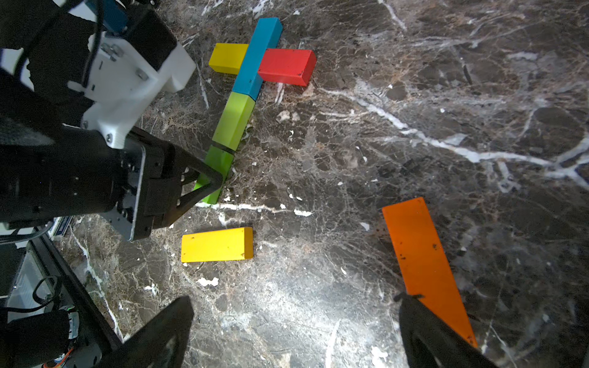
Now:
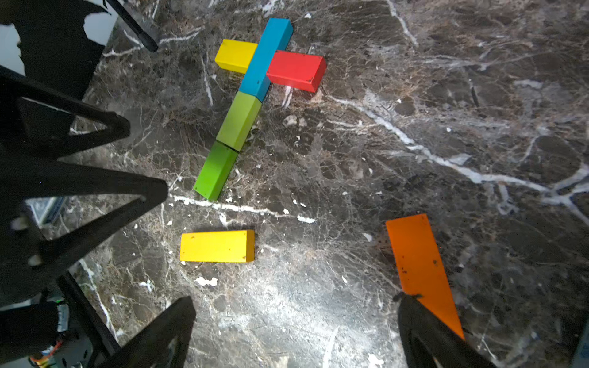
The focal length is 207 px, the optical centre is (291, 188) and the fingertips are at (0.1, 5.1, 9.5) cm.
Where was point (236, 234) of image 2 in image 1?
[234, 232]
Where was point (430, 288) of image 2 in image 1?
[431, 274]
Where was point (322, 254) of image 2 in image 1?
[320, 247]
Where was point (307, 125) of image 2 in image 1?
[300, 119]
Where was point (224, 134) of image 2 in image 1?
[219, 134]
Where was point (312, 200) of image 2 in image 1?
[308, 193]
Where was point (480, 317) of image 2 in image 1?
[486, 302]
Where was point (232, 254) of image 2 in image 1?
[231, 251]
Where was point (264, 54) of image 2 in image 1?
[255, 53]
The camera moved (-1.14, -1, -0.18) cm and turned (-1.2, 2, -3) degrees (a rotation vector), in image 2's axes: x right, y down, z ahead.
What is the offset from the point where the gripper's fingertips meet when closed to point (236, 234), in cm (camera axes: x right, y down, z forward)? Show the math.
Match in image 1: (234, 232)
Lens distortion: small
Without the rotation = (234, 232) rotated by (1.2, -2, 3) degrees = (224, 225)
Disparity in x = 224 − 236 = -12 px
Pixels from centre = 224 − 291 = -67 px
Depth = (focal length × move right − pixels from centre × move ahead) ÷ disparity = (207 × (-1.14) − (-67) × (-0.18)) ÷ (-12) = (-235.98 − 12.06) ÷ (-12) = -248.04 ÷ (-12) = 20.7 cm
Right of the camera ≈ -5.5 cm
Down from the camera ≈ 4.2 cm
Offset = (right, down, depth) − fingertips = (-5.5, 4.2, 20.7) − (0.1, 5.1, 9.5) = (-5.6, -0.9, 11.2) cm
Would closing now pinch that exact spot? no
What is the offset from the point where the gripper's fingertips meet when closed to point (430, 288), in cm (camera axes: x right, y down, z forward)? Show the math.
Match in image 1: (431, 274)
Lens distortion: small
Without the rotation = (431, 274) rotated by (1.2, -2, 3) degrees = (415, 274)
Disparity in x = 415 − 430 = -15 px
Pixels from centre = 415 − 291 = 124 px
Depth = (focal length × move right − pixels from centre × move ahead) ÷ disparity = (207 × (-1.14) − 124 × (-0.18)) ÷ (-15) = (-235.98 − (-22.32)) ÷ (-15) = -213.66 ÷ (-15) = 14.2 cm
Right of the camera ≈ 9.5 cm
Down from the camera ≈ 6.4 cm
Offset = (right, down, depth) − fingertips = (9.5, 6.4, 14.2) − (0.1, 5.1, 9.5) = (9.4, 1.3, 4.7) cm
Would closing now pinch that exact spot? no
